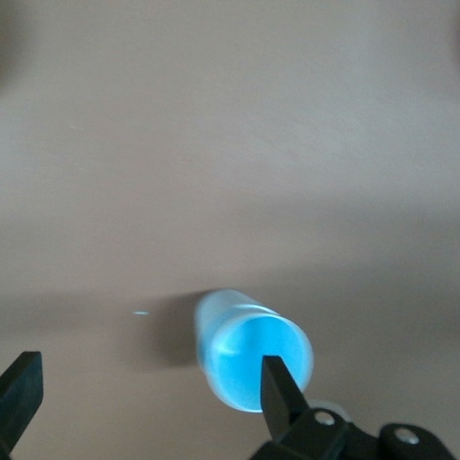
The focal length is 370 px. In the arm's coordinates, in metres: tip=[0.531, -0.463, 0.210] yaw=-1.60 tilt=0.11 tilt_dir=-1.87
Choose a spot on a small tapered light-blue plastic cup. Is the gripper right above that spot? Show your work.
Small tapered light-blue plastic cup: pixel (235, 320)
Spot straight below the gripper: (143, 271)
Gap right in the image ≈ 0.070 m
Gap up in the image ≈ -0.021 m
Image right, in the arm's axes = (cos(yaw), sin(yaw)) = (cos(-1.60), sin(-1.60)) = (-0.029, -1.000)
Image up, in the arm's axes = (-sin(yaw), cos(yaw)) = (1.000, -0.029)
Move = gap right · image right + gap up · image up = 0.070 · (-0.029, -1.000) + (-0.021) · (1.000, -0.029) = (-0.023, -0.069) m
Target = tip + move = (0.531, -0.463) + (-0.023, -0.069) = (0.508, -0.532) m
Length of the move = √((-0.023)² + (-0.069)²) = 0.073 m
Lined up (within 0.02 m)? 0.073 ≥ 0.02, so no
